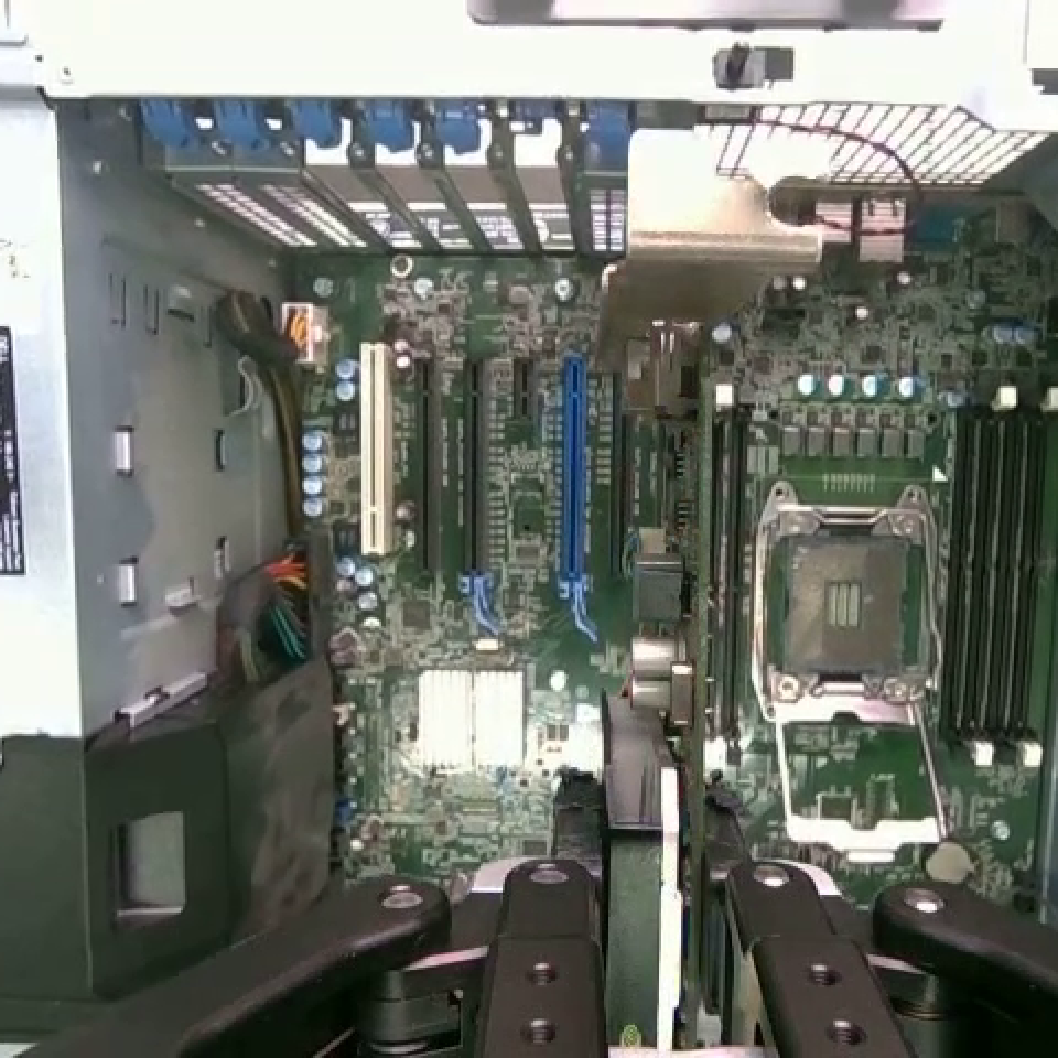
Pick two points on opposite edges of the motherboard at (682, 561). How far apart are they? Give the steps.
True span ≈ 30.4 cm
Edge pixels: (335, 567), (1054, 556)
Apparent span = √((1054 − 335)² + (567 − 556)²) = 719 px
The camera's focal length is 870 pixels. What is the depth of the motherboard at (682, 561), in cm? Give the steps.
Depth = focal length × true span ÷ apparent span = 870 × 30.4 ÷ 719 = 36.8 cm
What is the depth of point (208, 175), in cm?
25.6
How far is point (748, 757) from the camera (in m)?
0.375
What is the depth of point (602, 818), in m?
0.131
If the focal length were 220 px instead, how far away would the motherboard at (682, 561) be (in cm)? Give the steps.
Depth = focal length × true span ÷ apparent span = 220 × 30.4 ÷ 719 = 9.3 cm
